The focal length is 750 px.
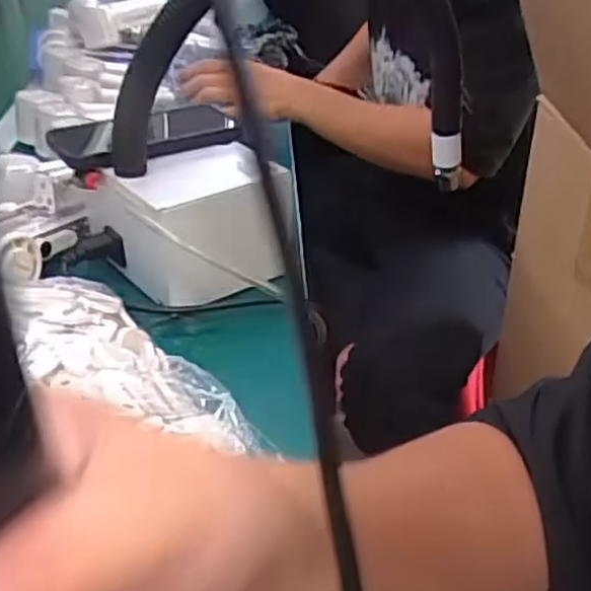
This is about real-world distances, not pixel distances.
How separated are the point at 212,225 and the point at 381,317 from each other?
1.254 ft

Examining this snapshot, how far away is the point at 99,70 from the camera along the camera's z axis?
1.06 metres

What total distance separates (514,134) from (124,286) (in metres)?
0.48

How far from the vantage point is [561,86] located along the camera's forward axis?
703 millimetres

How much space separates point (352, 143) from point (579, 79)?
323 millimetres

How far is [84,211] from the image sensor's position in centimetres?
73.2

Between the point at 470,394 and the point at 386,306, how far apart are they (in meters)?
0.15

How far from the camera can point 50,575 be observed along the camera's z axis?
0.14 meters

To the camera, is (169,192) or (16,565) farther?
(169,192)

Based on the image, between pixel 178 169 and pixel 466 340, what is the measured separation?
455 mm

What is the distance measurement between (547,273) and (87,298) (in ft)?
1.49

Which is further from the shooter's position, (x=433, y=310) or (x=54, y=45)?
(x=54, y=45)

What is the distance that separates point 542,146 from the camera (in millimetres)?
748

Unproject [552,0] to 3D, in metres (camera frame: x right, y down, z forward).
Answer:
(0.223, -0.256, 0.641)

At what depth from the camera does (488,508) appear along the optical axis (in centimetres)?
31.6

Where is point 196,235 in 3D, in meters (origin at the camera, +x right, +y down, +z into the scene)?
(-0.077, -0.047, 0.596)

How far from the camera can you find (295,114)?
922mm

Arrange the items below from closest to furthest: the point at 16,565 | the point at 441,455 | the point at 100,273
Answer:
the point at 16,565 < the point at 441,455 < the point at 100,273

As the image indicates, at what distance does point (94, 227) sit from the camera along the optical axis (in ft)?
2.43

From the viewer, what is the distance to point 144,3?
1.19 meters

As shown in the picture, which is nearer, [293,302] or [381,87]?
[293,302]

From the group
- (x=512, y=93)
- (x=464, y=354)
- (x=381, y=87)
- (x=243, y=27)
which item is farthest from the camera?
(x=243, y=27)

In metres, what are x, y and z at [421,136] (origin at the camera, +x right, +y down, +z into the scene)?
(0.158, -0.200, 0.938)
